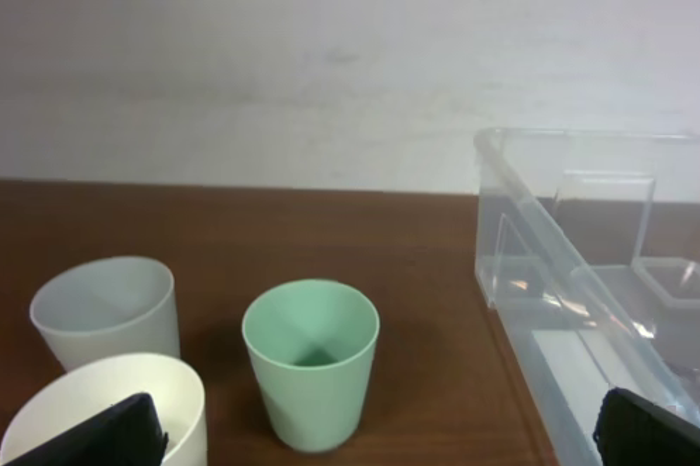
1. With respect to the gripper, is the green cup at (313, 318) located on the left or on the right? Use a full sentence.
With the gripper as reference, the green cup at (313, 318) sits to the left.
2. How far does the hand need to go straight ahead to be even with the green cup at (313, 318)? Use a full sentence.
Moving straight along its axis, the tool tip reaches the level of the green cup at (313, 318) after 18.2 cm.
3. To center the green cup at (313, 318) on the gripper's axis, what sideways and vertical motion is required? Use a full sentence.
In the gripper frame, pointing the fingers straight at the green cup at (313, 318) calls for a shift of 4.6 cm to the left and 9.8 cm down.
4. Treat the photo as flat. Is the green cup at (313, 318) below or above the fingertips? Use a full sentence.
The green cup at (313, 318) appears above the fingertips in the photo.
